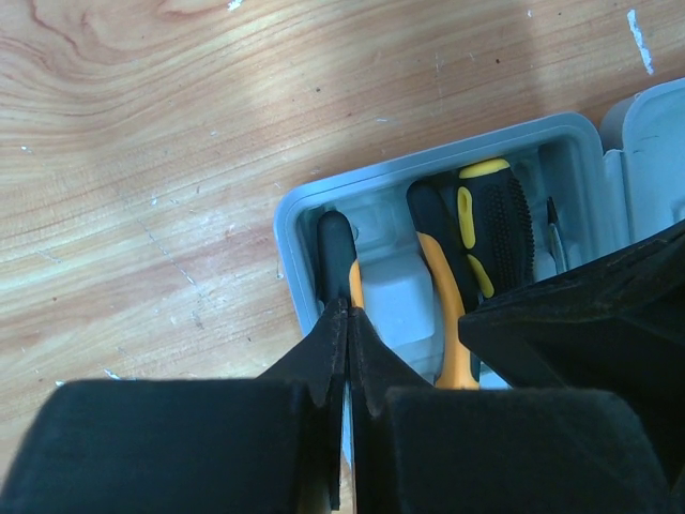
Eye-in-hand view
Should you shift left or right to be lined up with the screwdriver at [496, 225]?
Right

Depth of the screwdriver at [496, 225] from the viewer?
About 147 millimeters

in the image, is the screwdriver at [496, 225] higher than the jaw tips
Yes

